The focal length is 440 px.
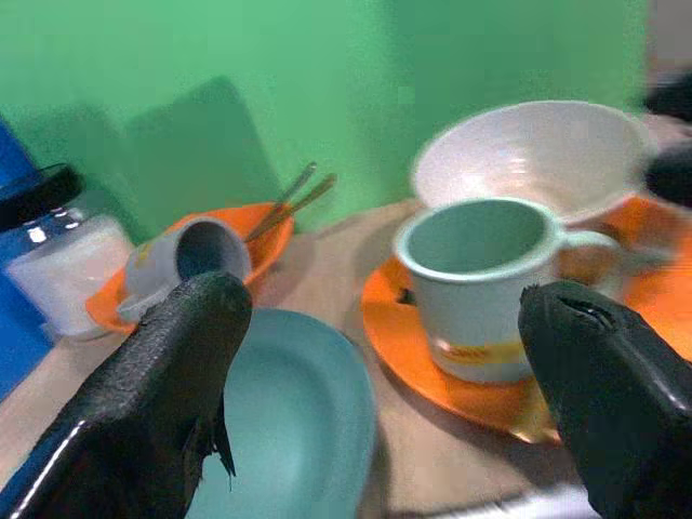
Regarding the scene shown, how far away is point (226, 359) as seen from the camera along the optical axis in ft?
0.288

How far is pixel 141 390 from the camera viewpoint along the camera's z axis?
0.061 m

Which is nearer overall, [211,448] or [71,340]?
[211,448]

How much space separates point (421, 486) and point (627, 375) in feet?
0.589

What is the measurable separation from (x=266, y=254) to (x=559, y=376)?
1.115 ft

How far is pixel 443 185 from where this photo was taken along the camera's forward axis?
36.1 centimetres

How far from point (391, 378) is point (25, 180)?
38.7 centimetres

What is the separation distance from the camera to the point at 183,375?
0.227ft

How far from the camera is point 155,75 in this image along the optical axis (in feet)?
1.308

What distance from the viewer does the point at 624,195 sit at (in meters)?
0.275

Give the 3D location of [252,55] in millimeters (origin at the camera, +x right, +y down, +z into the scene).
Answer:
(-86, -182, 393)

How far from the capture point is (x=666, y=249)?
0.942ft

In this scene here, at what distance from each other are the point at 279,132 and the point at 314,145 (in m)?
0.035

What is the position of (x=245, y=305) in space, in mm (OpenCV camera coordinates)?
(-23, 10, 98)

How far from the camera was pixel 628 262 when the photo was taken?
286 millimetres

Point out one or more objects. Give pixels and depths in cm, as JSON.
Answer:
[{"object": "teal plate", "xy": [291, 411], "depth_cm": 27.3}, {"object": "mug", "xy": [488, 280], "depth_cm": 20.5}]

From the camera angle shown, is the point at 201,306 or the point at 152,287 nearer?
the point at 201,306

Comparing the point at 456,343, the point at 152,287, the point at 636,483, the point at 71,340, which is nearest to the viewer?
the point at 636,483
